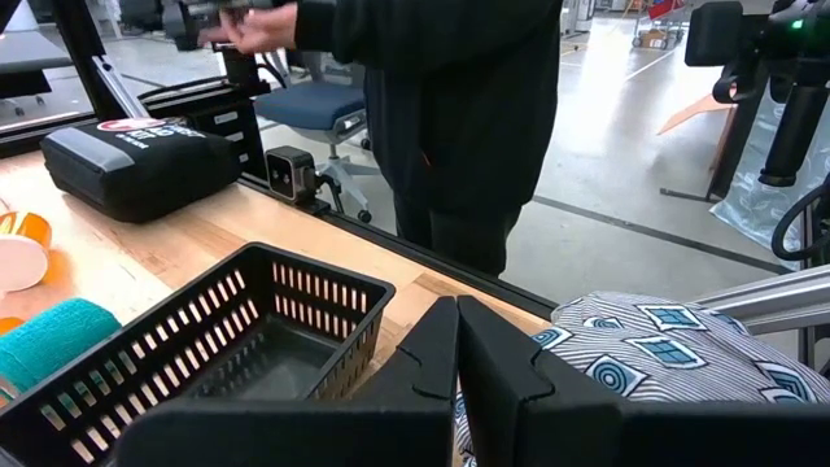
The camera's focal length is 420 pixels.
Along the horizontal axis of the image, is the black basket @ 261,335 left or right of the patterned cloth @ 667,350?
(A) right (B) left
B
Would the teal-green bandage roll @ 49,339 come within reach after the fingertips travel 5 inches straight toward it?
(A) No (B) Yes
A
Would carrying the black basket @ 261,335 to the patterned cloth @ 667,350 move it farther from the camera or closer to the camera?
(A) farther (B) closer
B
